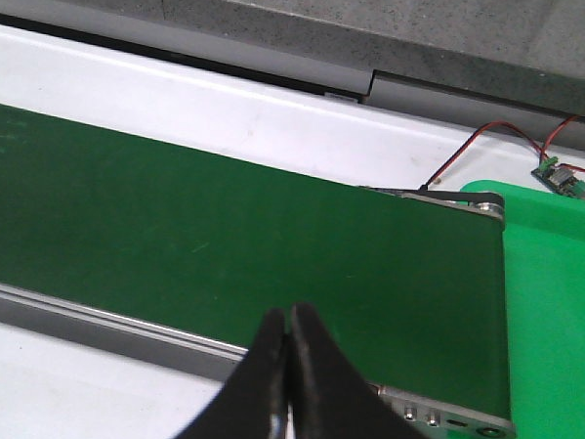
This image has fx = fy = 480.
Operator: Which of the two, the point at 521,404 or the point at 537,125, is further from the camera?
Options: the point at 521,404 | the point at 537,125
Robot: the point at 537,125
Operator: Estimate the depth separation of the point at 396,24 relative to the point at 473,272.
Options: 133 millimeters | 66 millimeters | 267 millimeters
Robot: 133 millimeters
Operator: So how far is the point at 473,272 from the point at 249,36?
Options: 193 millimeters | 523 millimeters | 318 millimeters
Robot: 318 millimeters
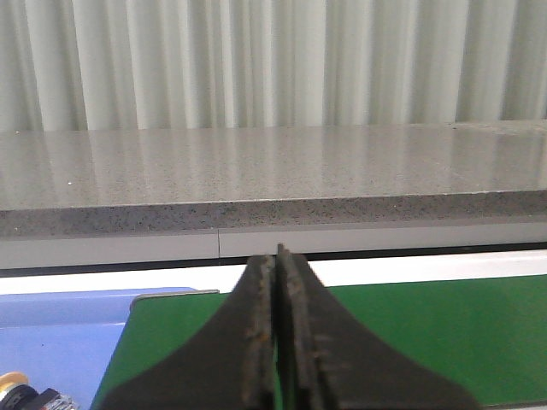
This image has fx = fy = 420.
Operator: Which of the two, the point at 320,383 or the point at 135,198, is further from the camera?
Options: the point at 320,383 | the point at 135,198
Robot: the point at 135,198
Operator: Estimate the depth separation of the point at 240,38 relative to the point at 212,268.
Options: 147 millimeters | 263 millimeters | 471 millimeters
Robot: 471 millimeters
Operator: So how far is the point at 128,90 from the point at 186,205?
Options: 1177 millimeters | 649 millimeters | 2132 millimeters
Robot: 649 millimeters
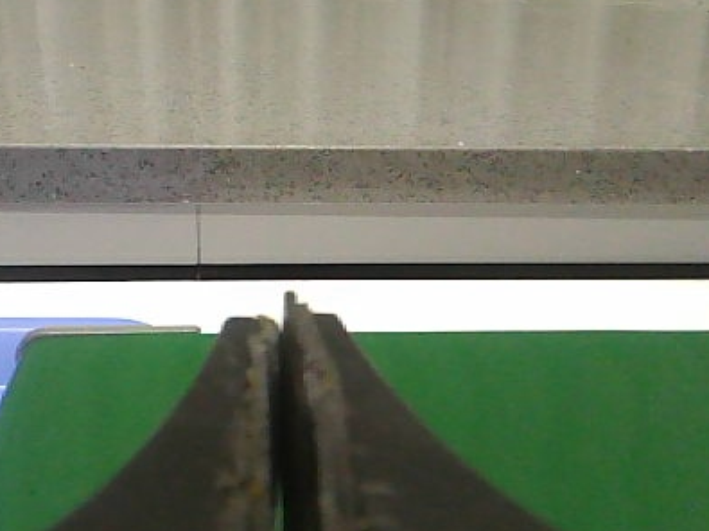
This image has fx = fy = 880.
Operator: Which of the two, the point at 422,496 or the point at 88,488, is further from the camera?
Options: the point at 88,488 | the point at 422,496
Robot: the point at 88,488
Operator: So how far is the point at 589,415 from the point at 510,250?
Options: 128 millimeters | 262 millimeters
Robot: 262 millimeters
